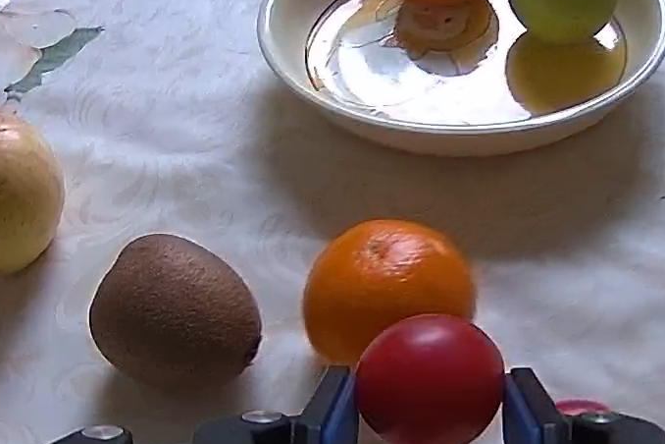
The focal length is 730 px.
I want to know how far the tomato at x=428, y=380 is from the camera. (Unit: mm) 130 mm
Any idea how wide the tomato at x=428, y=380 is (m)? 0.027 m
